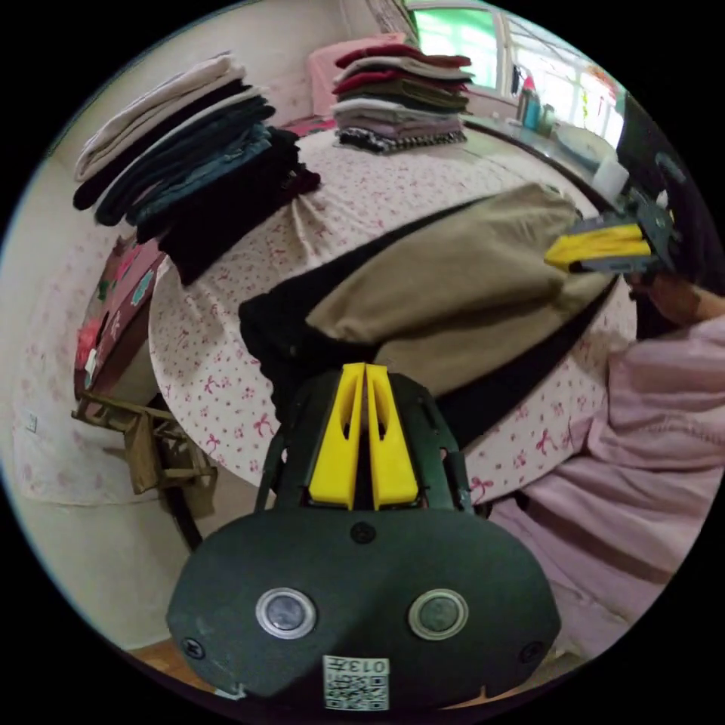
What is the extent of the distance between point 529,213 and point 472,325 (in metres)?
0.344

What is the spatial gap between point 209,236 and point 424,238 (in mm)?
536

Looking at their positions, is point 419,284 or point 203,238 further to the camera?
point 203,238

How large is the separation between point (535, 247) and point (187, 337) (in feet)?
2.506

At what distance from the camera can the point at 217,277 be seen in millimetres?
437

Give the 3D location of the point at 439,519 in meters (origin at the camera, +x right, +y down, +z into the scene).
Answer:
(0.020, 0.042, 0.048)

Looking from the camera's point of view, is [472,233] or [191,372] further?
[191,372]

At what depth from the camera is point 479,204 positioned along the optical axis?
0.333 meters

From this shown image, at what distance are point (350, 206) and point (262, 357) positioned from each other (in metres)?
0.421

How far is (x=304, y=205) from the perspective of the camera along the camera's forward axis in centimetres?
46.4

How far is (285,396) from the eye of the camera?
0.981 ft

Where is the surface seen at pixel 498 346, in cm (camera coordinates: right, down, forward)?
(18.1, -3.1, 25.9)

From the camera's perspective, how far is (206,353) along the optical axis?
372 millimetres

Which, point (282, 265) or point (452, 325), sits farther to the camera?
point (282, 265)

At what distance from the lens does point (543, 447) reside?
0.237 metres

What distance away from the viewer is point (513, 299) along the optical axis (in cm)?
25.3

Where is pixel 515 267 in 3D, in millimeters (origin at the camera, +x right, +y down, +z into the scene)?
(214, -145, 241)

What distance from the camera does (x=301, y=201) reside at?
0.476 metres

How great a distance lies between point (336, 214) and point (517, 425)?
56.9 cm

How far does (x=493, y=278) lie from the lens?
0.790ft

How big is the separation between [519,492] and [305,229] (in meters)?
0.666
